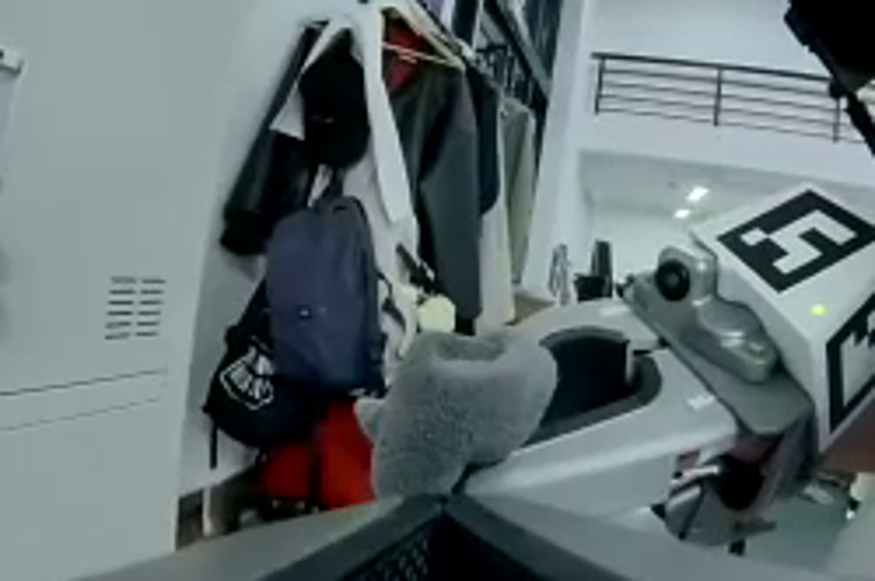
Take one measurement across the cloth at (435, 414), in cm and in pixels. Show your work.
Real span ≈ 5.1 cm
Endpoints: (369, 414), (544, 414)
Apparent span = 544 - 369 = 175 px
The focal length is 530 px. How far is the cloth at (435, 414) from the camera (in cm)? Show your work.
Distance from the camera = focal length * real span / apparent span = 530 * 5.1 / 175 = 15.4 cm
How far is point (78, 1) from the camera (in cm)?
37.5
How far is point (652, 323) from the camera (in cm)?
21.2
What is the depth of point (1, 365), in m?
0.365
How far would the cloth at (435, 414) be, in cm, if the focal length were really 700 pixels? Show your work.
Distance from the camera = focal length * real span / apparent span = 700 * 5.1 / 175 = 20.4 cm
